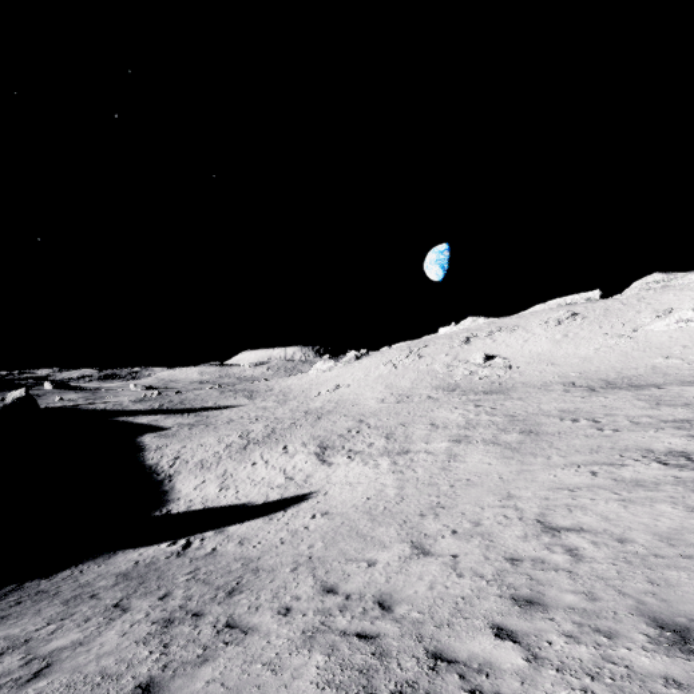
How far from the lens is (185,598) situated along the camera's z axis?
32.8ft

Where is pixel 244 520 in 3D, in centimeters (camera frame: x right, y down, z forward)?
(-479, 805, 1923)

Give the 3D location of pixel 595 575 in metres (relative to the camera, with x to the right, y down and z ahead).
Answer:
(4.27, 3.98, 7.57)

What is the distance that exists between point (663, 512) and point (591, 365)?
127ft

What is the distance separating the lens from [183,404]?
71408mm

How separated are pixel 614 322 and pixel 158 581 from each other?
5619 cm

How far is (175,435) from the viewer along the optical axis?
4559cm

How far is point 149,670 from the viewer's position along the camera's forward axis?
6.25 meters

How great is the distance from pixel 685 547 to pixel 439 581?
4.52m

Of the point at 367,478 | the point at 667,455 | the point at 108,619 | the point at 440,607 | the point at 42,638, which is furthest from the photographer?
the point at 367,478

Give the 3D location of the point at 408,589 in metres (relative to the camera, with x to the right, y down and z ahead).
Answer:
(1.16, 4.74, 8.30)

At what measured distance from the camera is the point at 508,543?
10.1m

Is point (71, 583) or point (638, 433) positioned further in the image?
point (638, 433)

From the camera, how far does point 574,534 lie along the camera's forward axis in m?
9.94

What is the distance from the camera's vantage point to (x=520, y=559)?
8983 millimetres

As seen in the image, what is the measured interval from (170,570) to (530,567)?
10.8 m

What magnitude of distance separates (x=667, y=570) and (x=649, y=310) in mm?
55177

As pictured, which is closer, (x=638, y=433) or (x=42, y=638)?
(x=42, y=638)

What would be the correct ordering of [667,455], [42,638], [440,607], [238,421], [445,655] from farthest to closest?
[238,421]
[667,455]
[42,638]
[440,607]
[445,655]

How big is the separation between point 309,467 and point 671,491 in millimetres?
20104

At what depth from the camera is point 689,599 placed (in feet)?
20.5

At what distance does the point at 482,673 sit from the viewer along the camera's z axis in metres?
5.13
